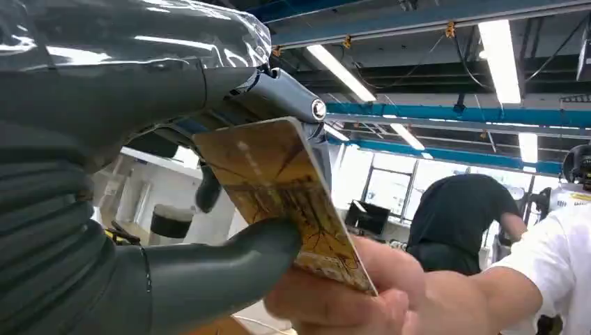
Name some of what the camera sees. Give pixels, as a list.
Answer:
- tan patterned card (286, 196)

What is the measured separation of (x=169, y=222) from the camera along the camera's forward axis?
64.8 centimetres

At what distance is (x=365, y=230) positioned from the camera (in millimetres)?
2726
